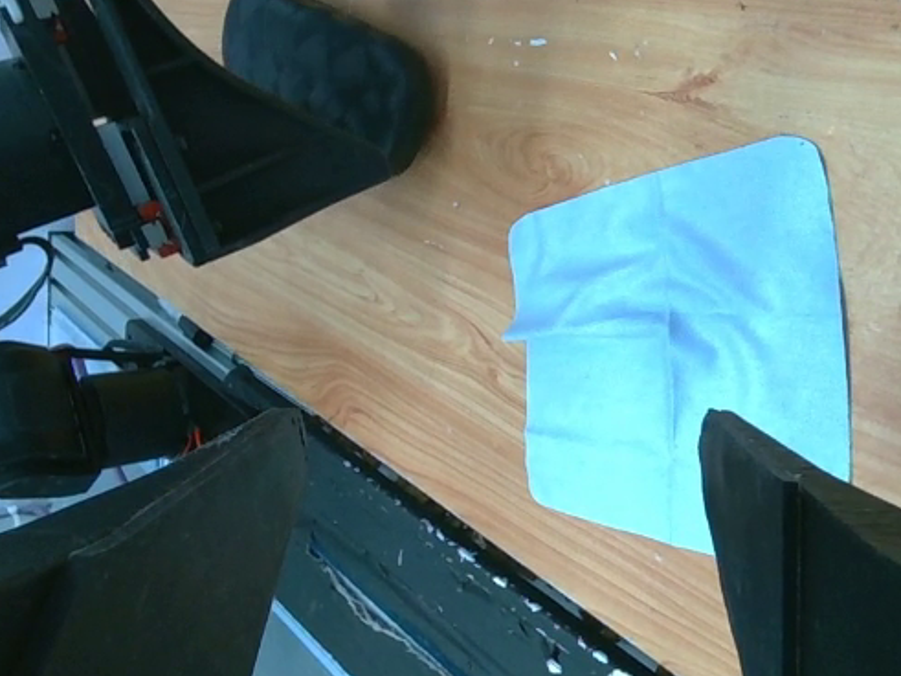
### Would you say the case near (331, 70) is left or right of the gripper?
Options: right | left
left

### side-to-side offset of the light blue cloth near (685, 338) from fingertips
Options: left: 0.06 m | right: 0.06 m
right: 0.06 m

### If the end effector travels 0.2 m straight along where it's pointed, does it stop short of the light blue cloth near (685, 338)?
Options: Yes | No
No

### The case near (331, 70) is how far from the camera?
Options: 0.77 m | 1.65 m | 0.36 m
0.36 m

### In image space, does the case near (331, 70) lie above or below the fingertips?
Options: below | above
above

